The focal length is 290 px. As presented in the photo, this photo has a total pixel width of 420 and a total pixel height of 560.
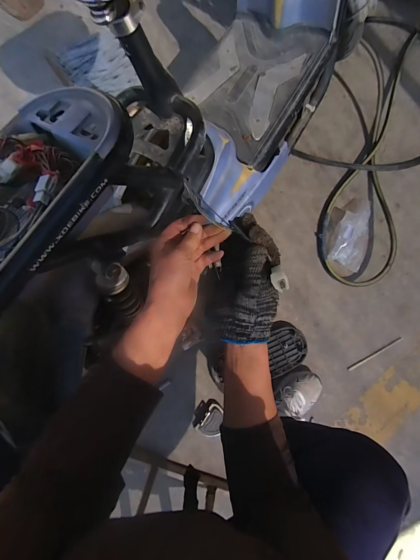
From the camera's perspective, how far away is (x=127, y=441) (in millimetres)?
304

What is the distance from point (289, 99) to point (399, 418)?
0.891 metres

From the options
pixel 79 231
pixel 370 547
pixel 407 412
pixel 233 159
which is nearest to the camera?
pixel 79 231

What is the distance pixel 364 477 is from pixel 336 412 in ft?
1.581

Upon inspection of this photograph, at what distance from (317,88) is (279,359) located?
67.8cm

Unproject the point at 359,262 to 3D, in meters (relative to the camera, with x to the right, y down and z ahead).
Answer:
(0.454, -0.052, 0.866)

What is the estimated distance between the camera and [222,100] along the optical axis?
22.85 inches

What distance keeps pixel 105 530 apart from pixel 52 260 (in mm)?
240

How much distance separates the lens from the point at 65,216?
275mm

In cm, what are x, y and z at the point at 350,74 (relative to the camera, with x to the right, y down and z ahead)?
(44.4, -65.1, 90.4)

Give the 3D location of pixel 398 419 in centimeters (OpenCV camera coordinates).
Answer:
(54.3, 40.2, 82.4)

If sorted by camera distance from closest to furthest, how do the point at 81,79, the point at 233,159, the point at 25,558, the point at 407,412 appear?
the point at 25,558, the point at 233,159, the point at 81,79, the point at 407,412

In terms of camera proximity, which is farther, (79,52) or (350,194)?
(350,194)

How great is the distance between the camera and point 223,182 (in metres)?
0.512

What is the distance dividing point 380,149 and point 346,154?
12.7 cm

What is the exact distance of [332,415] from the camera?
2.667ft

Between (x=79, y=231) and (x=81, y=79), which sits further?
(x=81, y=79)

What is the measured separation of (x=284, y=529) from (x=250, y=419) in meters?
0.117

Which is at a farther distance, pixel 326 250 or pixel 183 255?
pixel 326 250

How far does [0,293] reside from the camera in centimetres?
25.6

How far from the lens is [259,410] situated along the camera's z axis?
0.357 meters

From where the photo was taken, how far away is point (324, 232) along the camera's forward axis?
0.850 m

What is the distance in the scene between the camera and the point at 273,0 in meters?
0.570
